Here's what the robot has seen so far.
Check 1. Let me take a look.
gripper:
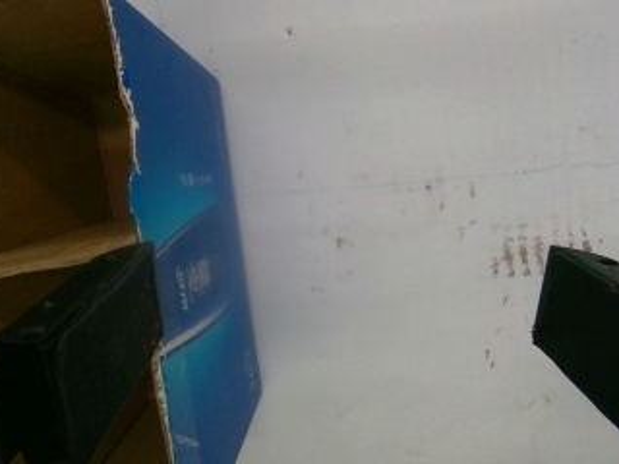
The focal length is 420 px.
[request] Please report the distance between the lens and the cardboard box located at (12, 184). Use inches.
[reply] From the look of it, the cardboard box located at (12, 184) is 8.7 in from the camera.
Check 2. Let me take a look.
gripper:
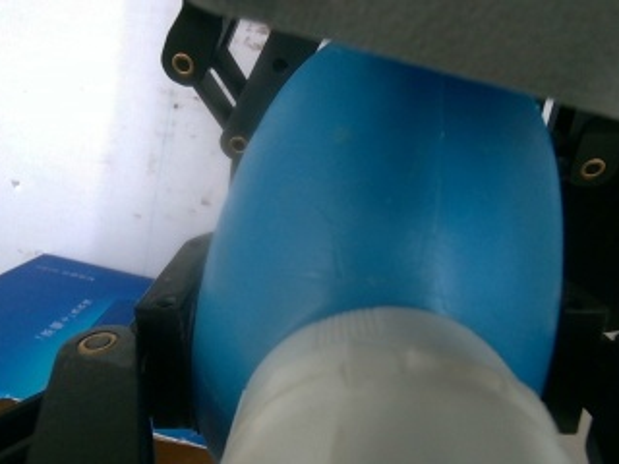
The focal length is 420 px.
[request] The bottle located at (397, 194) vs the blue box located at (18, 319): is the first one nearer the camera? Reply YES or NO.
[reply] YES
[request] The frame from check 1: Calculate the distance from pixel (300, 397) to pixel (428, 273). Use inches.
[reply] distance from pixel (300, 397) to pixel (428, 273) is roughly 5.6 in
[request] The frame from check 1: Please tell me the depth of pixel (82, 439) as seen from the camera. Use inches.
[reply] The depth of pixel (82, 439) is 2.6 in.
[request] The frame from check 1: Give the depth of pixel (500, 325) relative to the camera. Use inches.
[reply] Pixel (500, 325) has a depth from the camera of 12.6 in.
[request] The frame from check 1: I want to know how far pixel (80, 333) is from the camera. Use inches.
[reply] The camera is separated from pixel (80, 333) by 2.6 in.
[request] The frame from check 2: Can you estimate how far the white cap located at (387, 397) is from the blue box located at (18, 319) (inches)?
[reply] Taking depth into account, the blue box located at (18, 319) and the white cap located at (387, 397) are 11.2 in apart.
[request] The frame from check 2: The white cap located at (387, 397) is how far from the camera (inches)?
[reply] From the lens, the white cap located at (387, 397) is about 1.9 in away.
